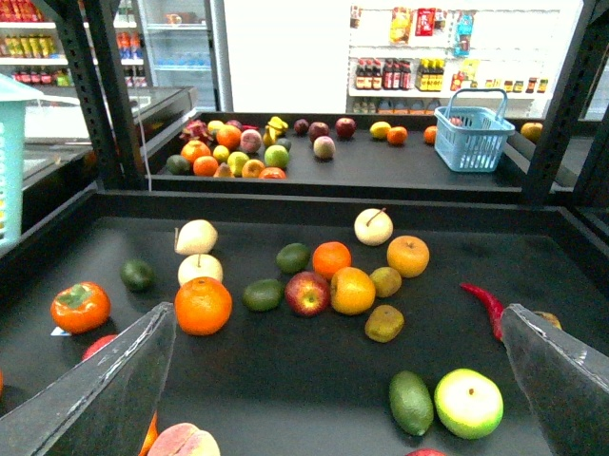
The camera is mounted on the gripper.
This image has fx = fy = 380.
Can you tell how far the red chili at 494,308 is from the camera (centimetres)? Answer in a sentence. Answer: Seen from the camera, the red chili at 494,308 lies at a depth of 69.4 centimetres.
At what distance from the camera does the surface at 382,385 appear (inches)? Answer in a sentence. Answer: From where the picture was taken, the surface at 382,385 is about 22.7 inches away.
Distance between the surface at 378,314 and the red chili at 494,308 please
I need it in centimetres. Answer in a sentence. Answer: The segment joining the surface at 378,314 and the red chili at 494,308 has a length of 22.7 centimetres.
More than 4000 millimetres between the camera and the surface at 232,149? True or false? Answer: false
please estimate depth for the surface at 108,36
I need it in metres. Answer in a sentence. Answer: Along the camera's viewing axis, the surface at 108,36 is 0.888 metres out.
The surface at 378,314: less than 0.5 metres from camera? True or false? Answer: false
